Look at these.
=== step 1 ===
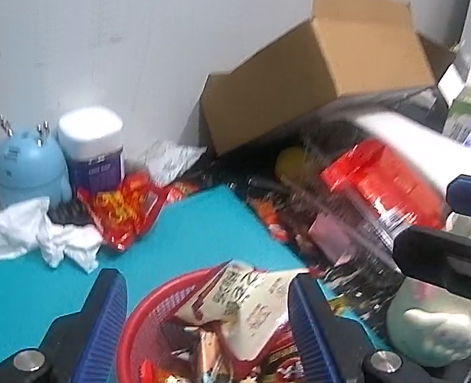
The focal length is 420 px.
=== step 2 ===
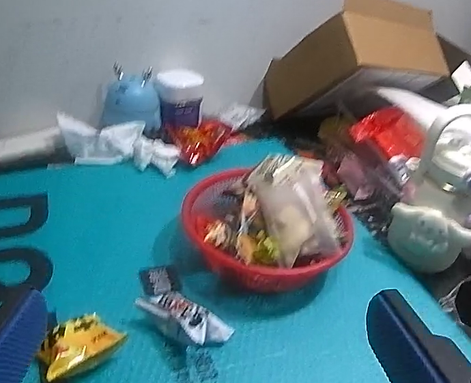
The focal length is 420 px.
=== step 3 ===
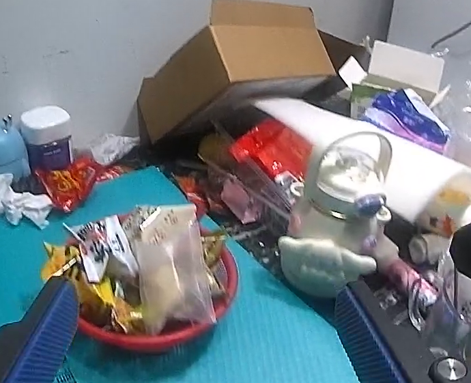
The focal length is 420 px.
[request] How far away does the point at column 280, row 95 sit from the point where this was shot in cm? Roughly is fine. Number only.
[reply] 65
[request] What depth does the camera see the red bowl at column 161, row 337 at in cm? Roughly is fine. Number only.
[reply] 33
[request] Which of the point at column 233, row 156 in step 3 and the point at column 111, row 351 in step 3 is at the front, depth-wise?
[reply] point at column 111, row 351 in step 3
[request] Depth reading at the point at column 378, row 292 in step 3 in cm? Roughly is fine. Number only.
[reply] 48
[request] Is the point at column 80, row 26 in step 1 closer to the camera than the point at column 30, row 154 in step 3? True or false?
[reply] true
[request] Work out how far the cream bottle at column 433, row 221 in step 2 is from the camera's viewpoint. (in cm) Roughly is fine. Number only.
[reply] 41
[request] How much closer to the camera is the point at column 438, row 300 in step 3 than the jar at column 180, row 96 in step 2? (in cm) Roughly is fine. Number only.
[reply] 26
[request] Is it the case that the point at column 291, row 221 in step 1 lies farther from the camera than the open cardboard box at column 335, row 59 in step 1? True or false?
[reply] true
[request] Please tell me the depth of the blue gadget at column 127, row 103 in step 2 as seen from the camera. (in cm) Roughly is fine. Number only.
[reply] 58
